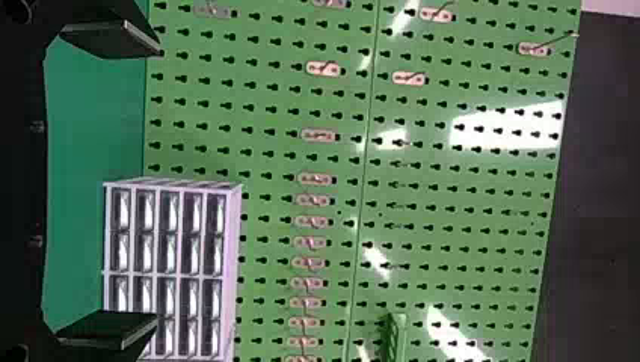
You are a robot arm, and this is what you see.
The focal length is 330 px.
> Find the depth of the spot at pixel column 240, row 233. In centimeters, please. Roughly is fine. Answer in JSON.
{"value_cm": 75}
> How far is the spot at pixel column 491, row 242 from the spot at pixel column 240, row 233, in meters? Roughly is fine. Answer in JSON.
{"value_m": 0.62}
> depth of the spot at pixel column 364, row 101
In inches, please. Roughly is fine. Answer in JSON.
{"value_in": 29}
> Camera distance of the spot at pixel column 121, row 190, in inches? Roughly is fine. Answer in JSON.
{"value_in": 23}
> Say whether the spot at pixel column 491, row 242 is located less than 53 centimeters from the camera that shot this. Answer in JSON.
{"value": false}
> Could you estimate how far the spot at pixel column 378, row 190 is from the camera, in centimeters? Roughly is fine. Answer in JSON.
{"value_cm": 77}
